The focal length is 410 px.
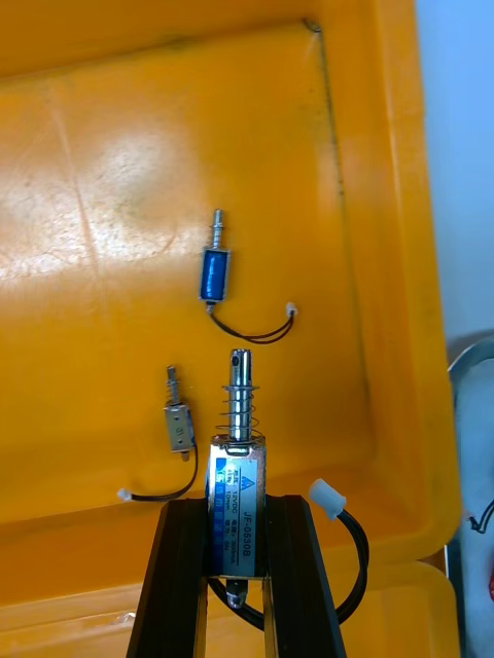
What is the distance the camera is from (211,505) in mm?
95

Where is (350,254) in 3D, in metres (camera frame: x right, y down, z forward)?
(0.068, -0.039, 0.243)

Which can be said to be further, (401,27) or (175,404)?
(175,404)

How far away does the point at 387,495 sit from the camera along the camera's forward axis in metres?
0.236

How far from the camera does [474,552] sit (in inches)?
10.93

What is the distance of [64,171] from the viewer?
23.3 centimetres

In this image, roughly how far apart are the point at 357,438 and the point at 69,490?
19.5 cm

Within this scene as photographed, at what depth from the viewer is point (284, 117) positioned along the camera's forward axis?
23.0 cm

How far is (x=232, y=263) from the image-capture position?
0.798ft

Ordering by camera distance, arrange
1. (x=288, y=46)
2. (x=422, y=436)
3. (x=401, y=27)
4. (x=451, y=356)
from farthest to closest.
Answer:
(x=451, y=356)
(x=288, y=46)
(x=422, y=436)
(x=401, y=27)

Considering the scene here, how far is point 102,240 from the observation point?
0.240m

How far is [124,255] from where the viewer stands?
242 millimetres

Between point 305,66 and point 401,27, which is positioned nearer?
point 401,27

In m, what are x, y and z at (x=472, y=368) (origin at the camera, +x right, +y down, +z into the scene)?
(0.149, 0.031, 0.254)

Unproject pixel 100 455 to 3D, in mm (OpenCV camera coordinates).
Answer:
(-90, 90, 265)

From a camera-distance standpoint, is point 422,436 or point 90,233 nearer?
point 422,436

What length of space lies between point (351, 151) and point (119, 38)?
5.33 inches

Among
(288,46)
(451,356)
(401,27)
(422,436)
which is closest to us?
(401,27)

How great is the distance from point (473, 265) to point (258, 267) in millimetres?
133

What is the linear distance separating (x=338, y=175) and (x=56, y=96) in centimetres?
16.7

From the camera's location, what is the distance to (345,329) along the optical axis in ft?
0.825

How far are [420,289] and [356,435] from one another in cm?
12.2
